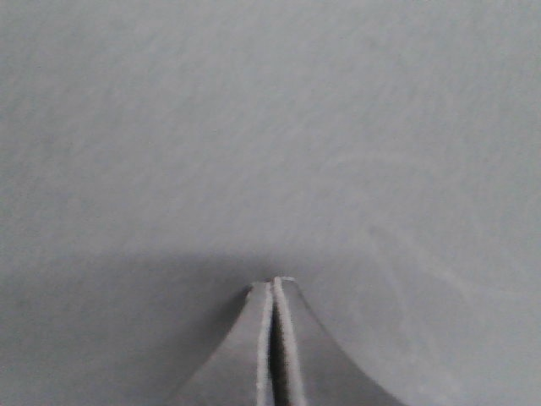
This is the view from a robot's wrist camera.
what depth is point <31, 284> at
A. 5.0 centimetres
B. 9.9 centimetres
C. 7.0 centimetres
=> B
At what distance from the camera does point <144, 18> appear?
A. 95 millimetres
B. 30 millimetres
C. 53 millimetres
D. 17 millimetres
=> A
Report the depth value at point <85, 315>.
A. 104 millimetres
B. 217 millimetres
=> A
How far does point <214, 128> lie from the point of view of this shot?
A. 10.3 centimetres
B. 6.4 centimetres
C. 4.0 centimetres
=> A
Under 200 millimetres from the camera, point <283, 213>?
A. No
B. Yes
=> B
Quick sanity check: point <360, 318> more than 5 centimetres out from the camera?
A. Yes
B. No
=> A
